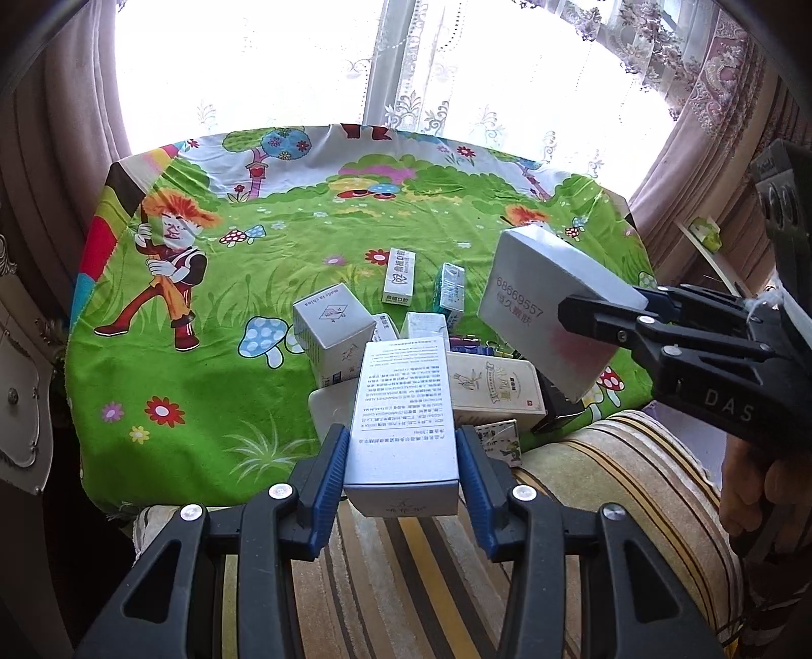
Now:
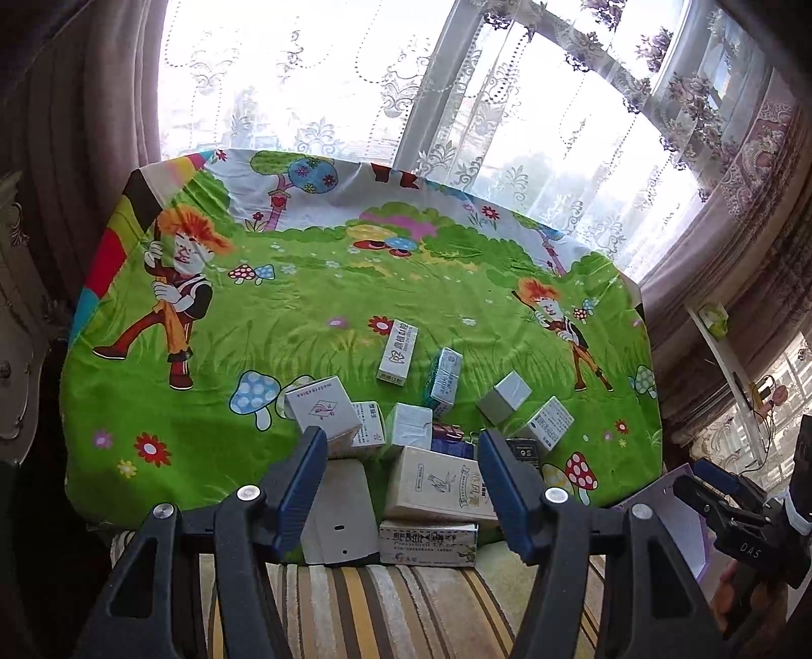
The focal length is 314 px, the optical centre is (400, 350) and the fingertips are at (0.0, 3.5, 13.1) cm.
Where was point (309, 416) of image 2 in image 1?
[320, 320]
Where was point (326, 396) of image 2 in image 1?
[335, 300]
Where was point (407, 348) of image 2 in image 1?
[408, 270]
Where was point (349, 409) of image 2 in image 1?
[360, 312]
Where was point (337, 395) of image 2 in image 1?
[346, 299]
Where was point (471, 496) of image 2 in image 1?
[502, 391]
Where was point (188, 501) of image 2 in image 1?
[207, 457]
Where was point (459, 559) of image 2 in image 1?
[504, 458]
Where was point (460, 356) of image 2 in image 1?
[462, 269]
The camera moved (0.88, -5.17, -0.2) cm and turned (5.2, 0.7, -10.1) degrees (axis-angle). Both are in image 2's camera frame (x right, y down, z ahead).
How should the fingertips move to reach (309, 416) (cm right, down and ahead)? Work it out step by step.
In image 1: (320, 320)
Lens distortion: small
Without the rotation = (320, 320) rotated by (-5.2, -0.7, 10.1) degrees = (320, 335)
Disparity in y = 335 - 416 = -81 px
Pixels from centre = 335 - 350 = -15 px
Depth = (focal length * move down - pixels from centre * move ahead) / disparity = (314 * (-5.17) - (-15) * (-0.2)) / (-81) = (-1623.38 - 3) / (-81) = -1626.38 / (-81) = 20.1 cm
Right of the camera ≈ -6.1 cm
Down from the camera ≈ 4.4 cm
Offset = (right, down, depth) - fingertips = (-6.1, 4.4, 20.1) - (0.0, 3.5, 13.1) = (-6.1, 0.9, 7.0) cm
Between the fingers? no
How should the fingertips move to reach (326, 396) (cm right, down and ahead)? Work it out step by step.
In image 1: (335, 300)
Lens distortion: small
Without the rotation = (335, 300) rotated by (-5.2, -0.7, 10.1) degrees = (339, 318)
Disparity in y = 318 - 396 = -78 px
Pixels from centre = 318 - 350 = -32 px
Depth = (focal length * move down - pixels from centre * move ahead) / disparity = (314 * (-5.17) - (-32) * (-0.2)) / (-78) = (-1623.38 - 6.4) / (-78) = -1629.78 / (-78) = 20.9 cm
Right of the camera ≈ -5.1 cm
Down from the camera ≈ 3.1 cm
Offset = (right, down, depth) - fingertips = (-5.1, 3.1, 20.9) - (0.0, 3.5, 13.1) = (-5.1, -0.4, 7.8) cm
Between the fingers? no
